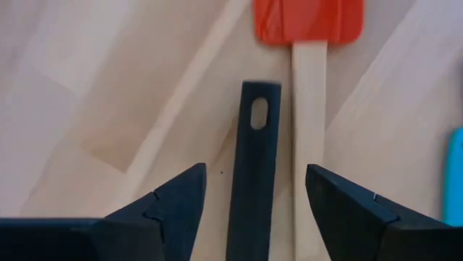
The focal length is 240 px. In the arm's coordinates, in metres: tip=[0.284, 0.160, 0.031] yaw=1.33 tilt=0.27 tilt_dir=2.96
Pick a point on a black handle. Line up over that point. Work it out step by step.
Black handle: at (249, 221)
Where the gripper would land: (252, 161)
Error right in the picture ≈ -0.001 m
Error up in the picture ≈ -0.036 m
Picture right, in the arm's axes = (cos(yaw), sin(yaw)) = (cos(1.33), sin(1.33)) = (0.238, 0.971)
Picture up, in the arm's axes = (-sin(yaw), cos(yaw)) = (-0.971, 0.238)
Move = error right × picture right + error up × picture up = -0.001 × (0.238, 0.971) + (-0.036) × (-0.971, 0.238) = (0.035, -0.010) m
New position = tip + move = (0.284, 0.160) + (0.035, -0.010) = (0.319, 0.150) m
Length of the move = √(0.035² + (-0.010)²) = 0.036 m
Lined up before the move (within 0.02 m)? 0.036 ≥ 0.02, so no
